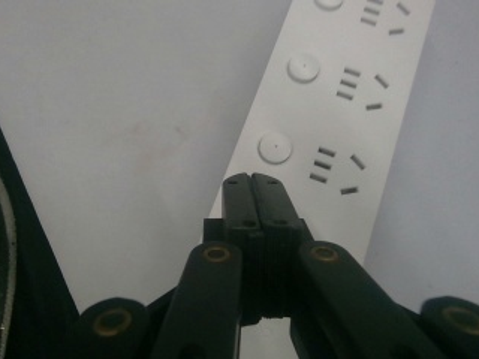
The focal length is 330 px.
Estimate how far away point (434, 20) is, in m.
0.20
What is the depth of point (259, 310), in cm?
7.8
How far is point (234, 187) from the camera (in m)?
0.10
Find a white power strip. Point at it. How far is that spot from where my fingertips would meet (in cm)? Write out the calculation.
Where the fingertips would meet: pixel (239, 198), depth ≈ 11.2 cm
White power strip: pixel (321, 132), depth ≈ 14.7 cm
Ahead = object depth − fingertip depth = 14.7 − 11.2 = 3.5 cm
Right of the fingertips ≈ 4.0 cm
Down from the fingertips ≈ -2.8 cm
Distance = √(ahead² + right² + down²) = √(3.5² + 4.0² + (-2.8)²) = 6.0 cm
